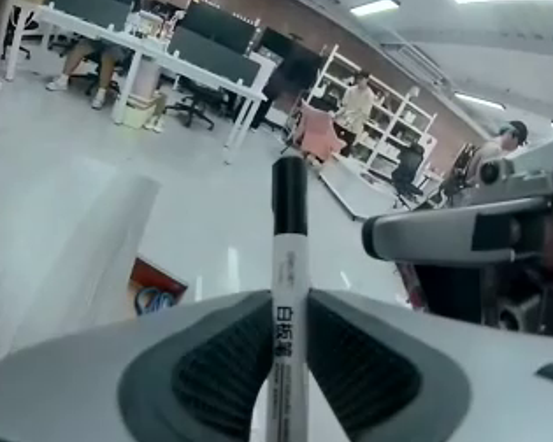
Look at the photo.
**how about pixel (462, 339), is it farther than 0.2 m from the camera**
Nope.

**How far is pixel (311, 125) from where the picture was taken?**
Somewhere near 2.88 m.

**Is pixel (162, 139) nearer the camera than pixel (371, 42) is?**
Yep.

